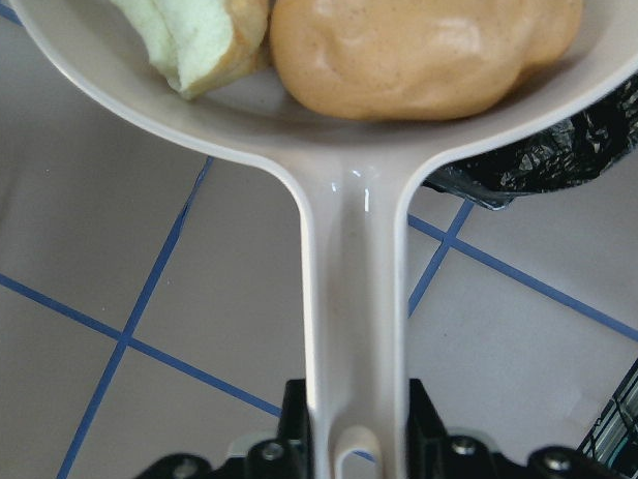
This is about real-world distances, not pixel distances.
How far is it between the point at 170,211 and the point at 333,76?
0.36 meters

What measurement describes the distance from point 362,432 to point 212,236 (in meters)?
0.36

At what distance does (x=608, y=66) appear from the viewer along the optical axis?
0.13 meters

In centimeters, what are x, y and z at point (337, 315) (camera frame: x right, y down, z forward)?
(0.5, 2.1, 13.5)

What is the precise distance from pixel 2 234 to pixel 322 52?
46.3 cm

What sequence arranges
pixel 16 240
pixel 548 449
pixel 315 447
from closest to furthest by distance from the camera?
pixel 548 449, pixel 315 447, pixel 16 240

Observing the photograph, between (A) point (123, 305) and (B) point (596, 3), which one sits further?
(A) point (123, 305)

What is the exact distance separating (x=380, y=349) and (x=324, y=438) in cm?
2.9

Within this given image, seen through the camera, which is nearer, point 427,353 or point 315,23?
point 315,23

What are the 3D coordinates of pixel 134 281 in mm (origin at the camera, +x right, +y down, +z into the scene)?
(-184, 42, 481)

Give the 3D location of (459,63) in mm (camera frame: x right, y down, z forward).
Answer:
(38, -47, 128)

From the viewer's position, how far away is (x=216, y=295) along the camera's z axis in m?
0.48

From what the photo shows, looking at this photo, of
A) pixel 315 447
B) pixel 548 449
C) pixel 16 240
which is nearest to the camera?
pixel 548 449

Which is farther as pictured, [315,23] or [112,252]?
[112,252]

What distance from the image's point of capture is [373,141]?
0.465 feet

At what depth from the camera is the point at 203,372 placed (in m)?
0.50

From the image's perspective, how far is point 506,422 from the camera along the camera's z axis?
0.49m

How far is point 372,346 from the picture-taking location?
13.4cm

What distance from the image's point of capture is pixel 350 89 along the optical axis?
5.50 inches

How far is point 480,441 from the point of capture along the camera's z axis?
117 mm

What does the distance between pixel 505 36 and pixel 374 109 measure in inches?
1.55

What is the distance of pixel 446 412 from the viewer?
0.50 meters

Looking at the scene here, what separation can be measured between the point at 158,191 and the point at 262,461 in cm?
39.4
